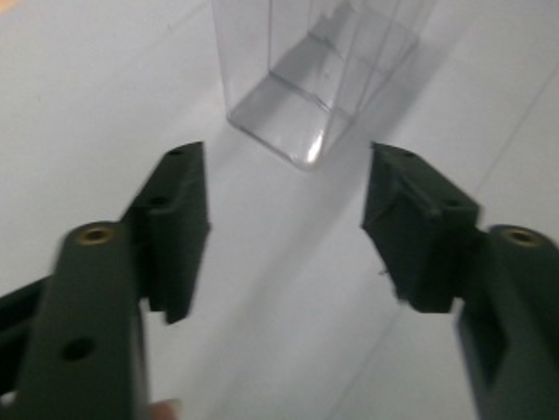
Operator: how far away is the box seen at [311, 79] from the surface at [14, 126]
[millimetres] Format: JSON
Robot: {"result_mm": 169}
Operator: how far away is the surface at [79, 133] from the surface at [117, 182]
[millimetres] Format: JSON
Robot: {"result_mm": 40}
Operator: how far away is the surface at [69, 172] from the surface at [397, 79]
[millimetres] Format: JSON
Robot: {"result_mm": 191}
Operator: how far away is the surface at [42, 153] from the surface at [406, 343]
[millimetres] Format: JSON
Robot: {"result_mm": 202}
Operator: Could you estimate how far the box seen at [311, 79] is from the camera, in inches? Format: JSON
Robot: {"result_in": 8.8}
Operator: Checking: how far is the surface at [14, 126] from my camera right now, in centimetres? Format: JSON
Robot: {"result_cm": 20.2}
